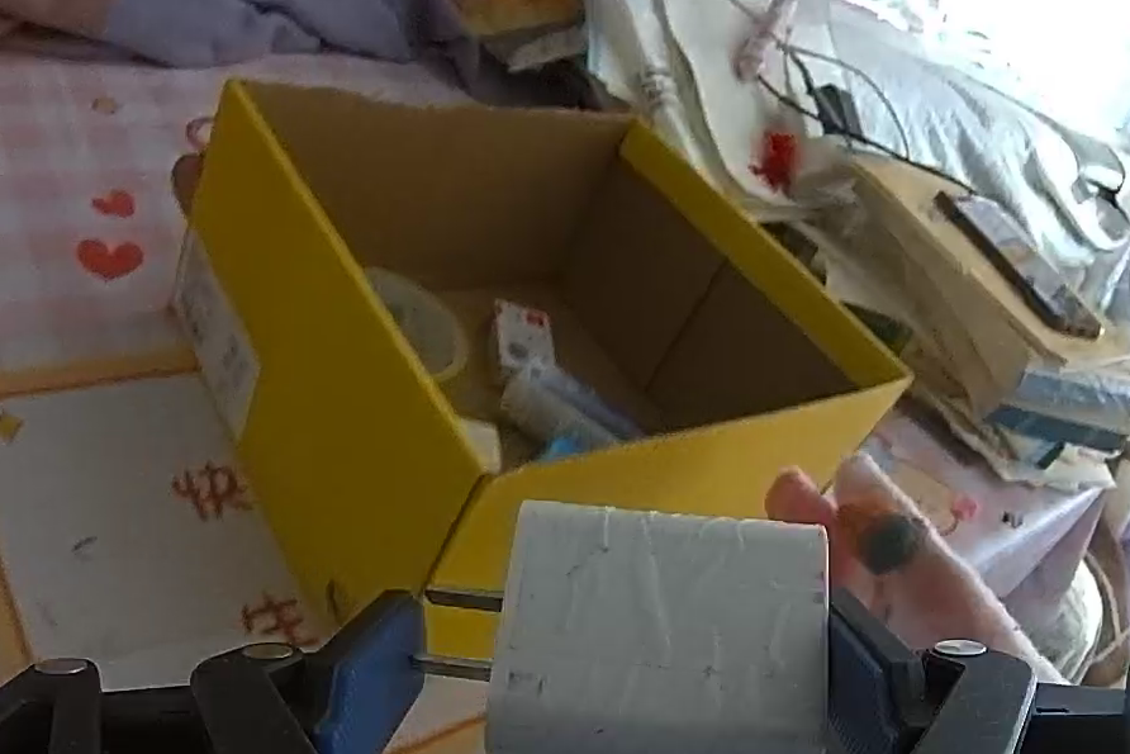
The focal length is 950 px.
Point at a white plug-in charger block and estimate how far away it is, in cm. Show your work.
Pixel: (661, 650)
Edge pixels: (495, 640), (828, 668)
Size in pixels = sqrt((828 - 495)^2 + (668 - 640)^2) = 334 px
Real size ≈ 4.6 cm
Depth = focal length * real size / size in pixels = 950 * 4.6 / 334 = 13.1 cm
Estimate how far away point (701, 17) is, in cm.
74.2
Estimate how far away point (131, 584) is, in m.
0.286
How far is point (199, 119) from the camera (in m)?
0.528
